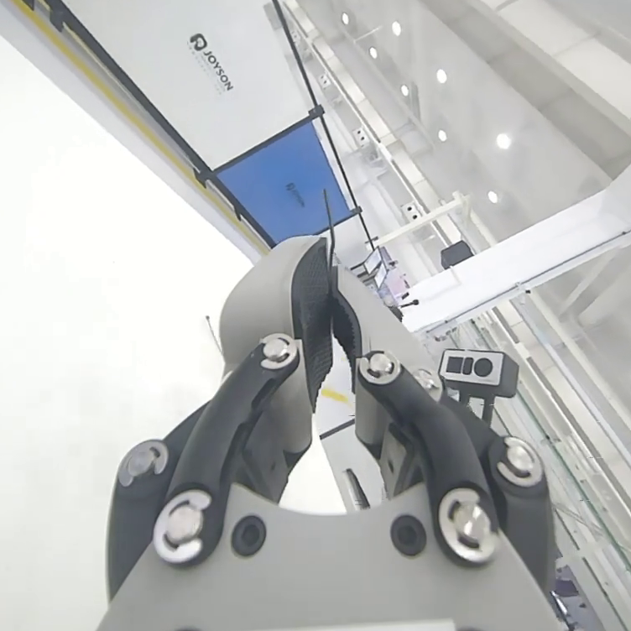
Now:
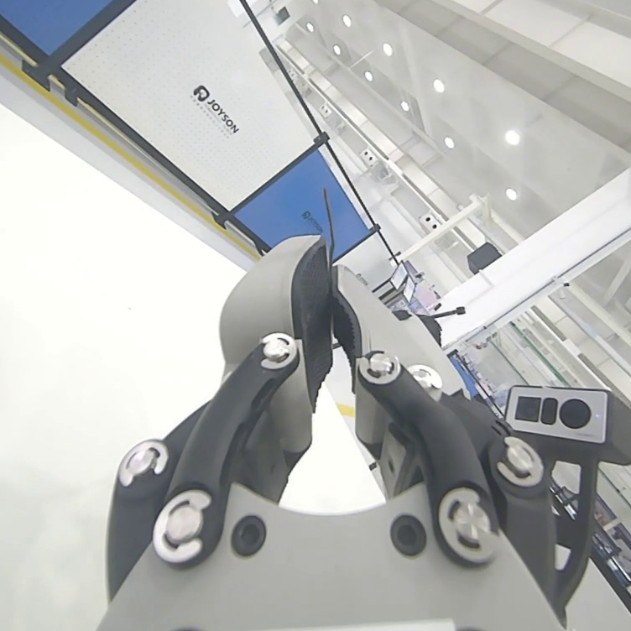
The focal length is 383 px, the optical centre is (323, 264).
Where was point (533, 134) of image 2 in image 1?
[522, 141]
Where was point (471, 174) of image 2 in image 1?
[458, 171]
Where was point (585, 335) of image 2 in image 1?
[536, 340]
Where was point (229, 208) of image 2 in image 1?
[212, 167]
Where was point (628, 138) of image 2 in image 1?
[609, 161]
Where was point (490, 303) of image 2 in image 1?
[455, 299]
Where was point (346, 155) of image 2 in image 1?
[339, 131]
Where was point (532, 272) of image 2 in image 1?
[499, 275]
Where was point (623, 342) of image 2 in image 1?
[568, 352]
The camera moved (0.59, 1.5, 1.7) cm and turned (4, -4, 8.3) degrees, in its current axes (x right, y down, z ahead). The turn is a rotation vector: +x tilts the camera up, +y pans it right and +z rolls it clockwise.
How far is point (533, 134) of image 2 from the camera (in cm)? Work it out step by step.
Same point in image 1: (522, 141)
Lens distortion: small
With the camera's turn undone = (522, 141) rotated by (-4, 4, -8.3) degrees = (534, 136)
Shift in y = 136 - 134 = 2 px, too small to triangulate
Estimated depth: about 426.3 cm
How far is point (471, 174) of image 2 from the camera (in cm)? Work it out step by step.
Same point in image 1: (458, 171)
Lens distortion: small
With the camera's turn undone = (458, 171) rotated by (-4, 4, -8.3) degrees = (473, 176)
Shift in x = 473 - 471 = 2 px, too small to triangulate
Estimated depth: about 569.1 cm
